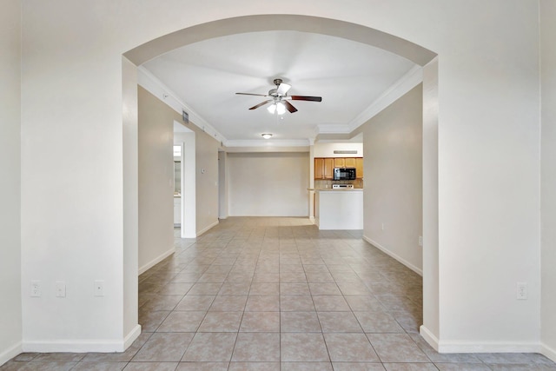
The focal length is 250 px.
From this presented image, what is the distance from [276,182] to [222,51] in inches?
264

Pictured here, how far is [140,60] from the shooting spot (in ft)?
6.29

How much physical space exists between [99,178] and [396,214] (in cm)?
367

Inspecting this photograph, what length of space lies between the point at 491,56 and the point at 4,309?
372 centimetres

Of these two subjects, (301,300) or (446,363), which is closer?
(446,363)

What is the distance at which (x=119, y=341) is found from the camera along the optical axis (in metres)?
1.78

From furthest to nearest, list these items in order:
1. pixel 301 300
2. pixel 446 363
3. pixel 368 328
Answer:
pixel 301 300, pixel 368 328, pixel 446 363

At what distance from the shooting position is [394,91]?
12.2ft

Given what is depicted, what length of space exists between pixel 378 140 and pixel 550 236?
9.88ft

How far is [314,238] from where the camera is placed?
17.6 ft

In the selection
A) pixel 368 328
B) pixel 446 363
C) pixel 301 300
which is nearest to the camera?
pixel 446 363

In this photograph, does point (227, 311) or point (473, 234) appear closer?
point (473, 234)

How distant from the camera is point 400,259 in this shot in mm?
3697

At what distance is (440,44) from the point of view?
5.78ft

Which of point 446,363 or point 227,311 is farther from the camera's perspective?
point 227,311

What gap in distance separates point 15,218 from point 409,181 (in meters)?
3.96

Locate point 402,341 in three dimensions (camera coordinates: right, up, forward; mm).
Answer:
(928, -1158, 1883)

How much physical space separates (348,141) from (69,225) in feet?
19.1

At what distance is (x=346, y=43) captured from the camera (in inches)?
99.6

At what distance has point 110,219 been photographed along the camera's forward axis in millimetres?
1772

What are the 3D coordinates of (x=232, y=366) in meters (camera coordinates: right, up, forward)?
(-0.29, -1.16, 1.62)

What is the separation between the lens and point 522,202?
1.75 m

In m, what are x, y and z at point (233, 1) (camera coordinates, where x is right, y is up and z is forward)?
(-0.30, 1.25, 1.72)
